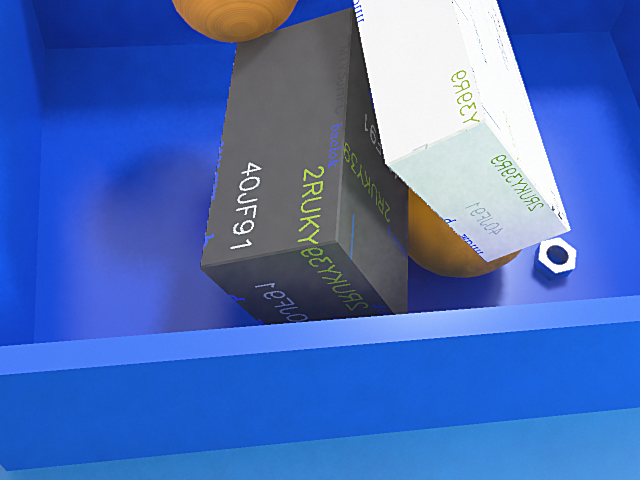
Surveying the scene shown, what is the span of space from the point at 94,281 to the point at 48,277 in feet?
0.076

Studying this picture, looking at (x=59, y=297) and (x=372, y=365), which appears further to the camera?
(x=59, y=297)

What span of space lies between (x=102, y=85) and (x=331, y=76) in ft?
0.620

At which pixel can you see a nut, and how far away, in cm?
[559, 252], 45.8 cm

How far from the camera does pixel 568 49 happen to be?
0.540m

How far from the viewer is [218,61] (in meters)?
0.507

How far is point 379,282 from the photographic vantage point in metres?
0.343

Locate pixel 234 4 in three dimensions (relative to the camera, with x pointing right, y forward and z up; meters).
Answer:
(-0.037, 0.367, 0.103)

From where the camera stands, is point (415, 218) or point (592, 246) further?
point (592, 246)

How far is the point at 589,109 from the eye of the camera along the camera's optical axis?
516 mm

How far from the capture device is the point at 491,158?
304 millimetres

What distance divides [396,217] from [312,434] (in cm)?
10.9

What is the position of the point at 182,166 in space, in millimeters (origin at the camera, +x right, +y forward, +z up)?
(-77, 468, 41)

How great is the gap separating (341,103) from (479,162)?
0.070 meters

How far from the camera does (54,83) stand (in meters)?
0.487

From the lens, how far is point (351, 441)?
403 millimetres

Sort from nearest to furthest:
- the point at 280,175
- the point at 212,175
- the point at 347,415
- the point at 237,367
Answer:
the point at 237,367 → the point at 280,175 → the point at 347,415 → the point at 212,175

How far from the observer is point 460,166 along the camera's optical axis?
1.002 feet
